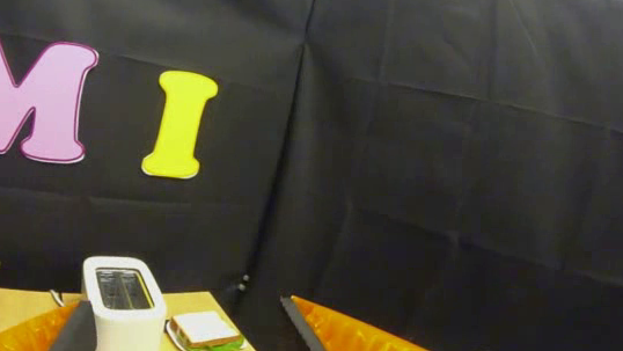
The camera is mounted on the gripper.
- the spot at pixel (48, 154) camera range: 725 mm
- the spot at pixel (63, 51) distance from viewpoint: 695 mm
- sandwich position in the image: (204, 334)
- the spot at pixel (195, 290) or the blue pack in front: not found
